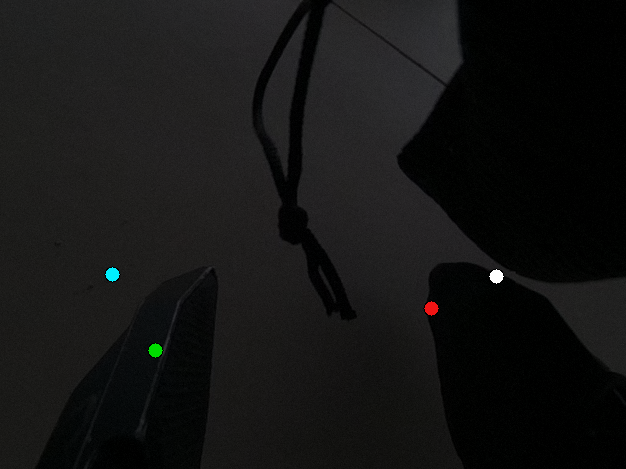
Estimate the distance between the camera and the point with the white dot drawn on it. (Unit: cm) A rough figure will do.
9

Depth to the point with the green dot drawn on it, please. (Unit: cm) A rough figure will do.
6

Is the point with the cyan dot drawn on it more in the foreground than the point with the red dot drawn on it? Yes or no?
no

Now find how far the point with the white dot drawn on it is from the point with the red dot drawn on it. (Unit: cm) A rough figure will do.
2

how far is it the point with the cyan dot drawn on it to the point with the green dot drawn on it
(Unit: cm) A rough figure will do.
8

